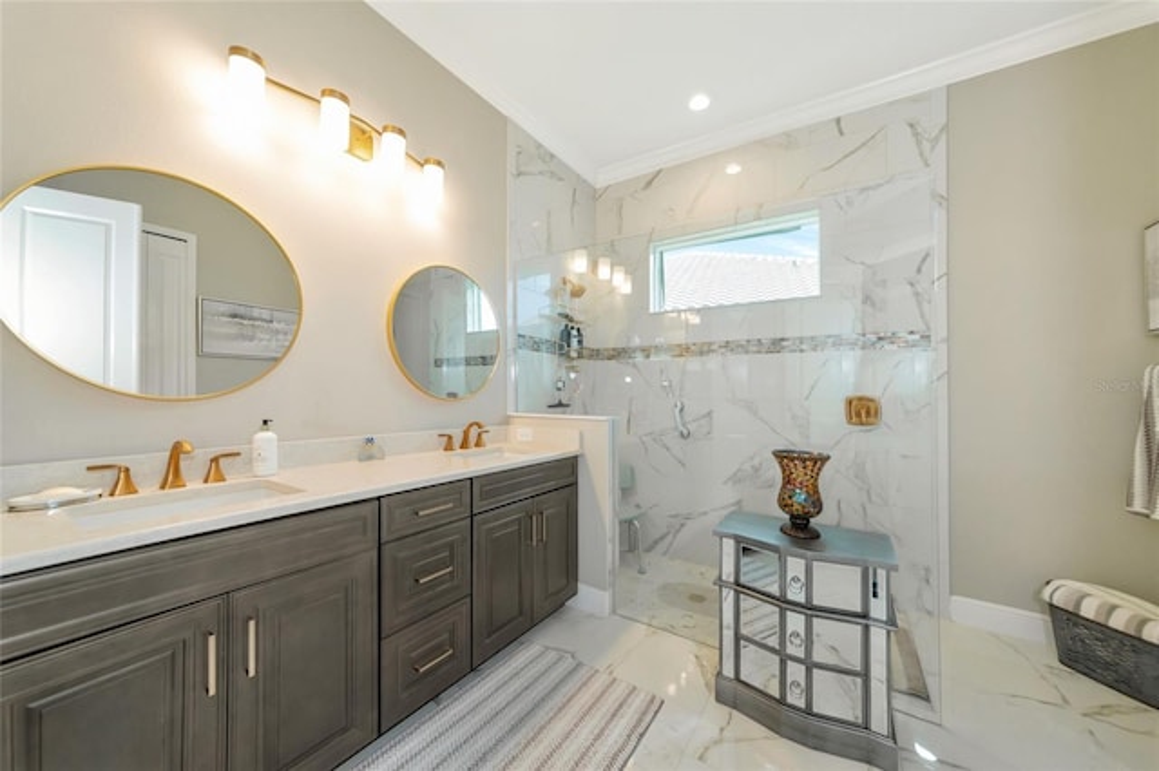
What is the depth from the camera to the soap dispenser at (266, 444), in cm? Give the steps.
Edge pixels: (264, 418), (264, 476)
Real size across the line of sight ≈ 19.8 cm
Size in pixels = 476 − 418 = 58 px
Focal length ≈ 420 px
Depth = focal length × real size / size in pixels = 420 × 19.8 / 58 = 143.4 cm
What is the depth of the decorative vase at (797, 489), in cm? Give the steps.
Edge pixels: (802, 449), (791, 538)
Real size across the line of sight ≈ 32.6 cm
Size in pixels = √((802 − 791)² + (538 − 449)²) = 90 px
Depth = focal length × real size / size in pixels = 420 × 32.6 / 90 = 152.1 cm
